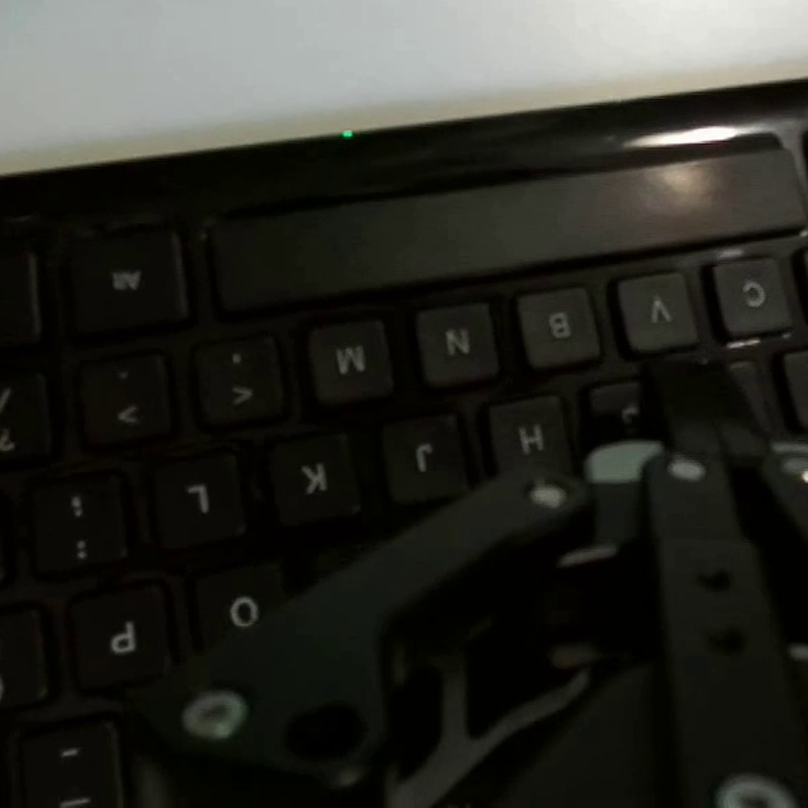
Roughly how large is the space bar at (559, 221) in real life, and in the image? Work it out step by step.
Physical span: about 11.2 cm
Edge pixels: (215, 268), (799, 189)
Span in the image = sqrt((799 - 215)^2 + (268 - 189)^2) = 589 px
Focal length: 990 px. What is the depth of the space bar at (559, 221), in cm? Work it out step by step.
Distance = focal length * physical span / span in the image = 990 * 11.2 / 589 = 18.8 cm
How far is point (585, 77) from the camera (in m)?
0.211
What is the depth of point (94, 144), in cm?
19.3
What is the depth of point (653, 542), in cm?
10.6
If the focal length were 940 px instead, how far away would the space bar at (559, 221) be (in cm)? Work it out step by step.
Distance = focal length * physical span / span in the image = 940 * 11.2 / 589 = 17.9 cm
